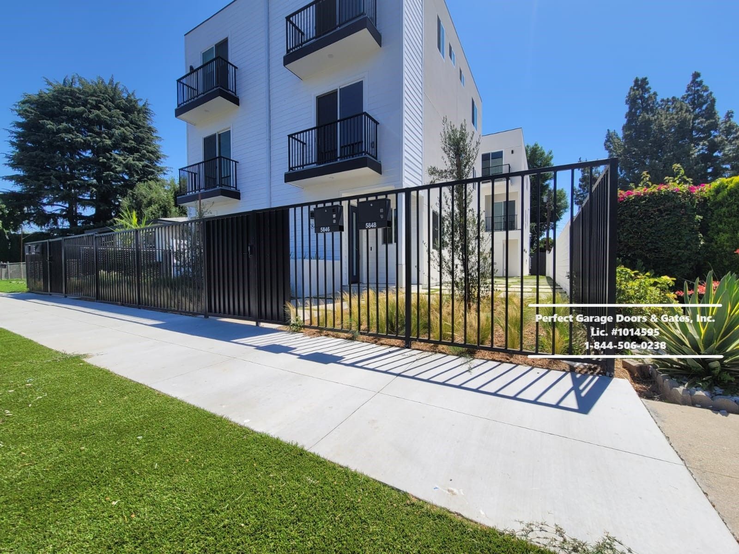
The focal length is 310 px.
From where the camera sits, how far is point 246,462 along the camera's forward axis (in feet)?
6.15

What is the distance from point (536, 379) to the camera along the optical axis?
314cm

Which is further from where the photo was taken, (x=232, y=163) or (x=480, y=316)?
(x=232, y=163)

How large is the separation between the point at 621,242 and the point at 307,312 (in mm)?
6907

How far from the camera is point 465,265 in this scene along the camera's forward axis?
4.48m

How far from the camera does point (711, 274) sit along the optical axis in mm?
3240

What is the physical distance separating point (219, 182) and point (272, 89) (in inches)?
155

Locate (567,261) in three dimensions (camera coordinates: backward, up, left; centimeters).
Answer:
(-809, 42, -519)

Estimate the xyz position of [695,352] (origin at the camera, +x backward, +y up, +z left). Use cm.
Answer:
(-287, -70, -303)

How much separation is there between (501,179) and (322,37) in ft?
26.8

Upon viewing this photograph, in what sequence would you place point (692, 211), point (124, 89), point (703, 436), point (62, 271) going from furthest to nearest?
point (124, 89) > point (62, 271) > point (692, 211) > point (703, 436)

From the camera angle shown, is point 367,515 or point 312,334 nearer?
point 367,515

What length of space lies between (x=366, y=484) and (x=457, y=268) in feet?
14.8

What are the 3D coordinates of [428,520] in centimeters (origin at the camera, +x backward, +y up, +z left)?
(-146, -115, -28)

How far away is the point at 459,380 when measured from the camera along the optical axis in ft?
10.4

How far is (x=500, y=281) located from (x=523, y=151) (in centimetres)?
1258

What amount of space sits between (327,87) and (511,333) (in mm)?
9337

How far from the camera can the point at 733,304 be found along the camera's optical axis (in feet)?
9.75

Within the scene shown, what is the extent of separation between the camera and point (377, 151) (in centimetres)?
898

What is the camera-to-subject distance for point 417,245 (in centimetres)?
409

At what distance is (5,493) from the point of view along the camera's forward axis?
1.63 m

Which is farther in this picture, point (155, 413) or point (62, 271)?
point (62, 271)

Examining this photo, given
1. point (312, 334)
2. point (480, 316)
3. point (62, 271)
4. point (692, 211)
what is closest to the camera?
point (480, 316)
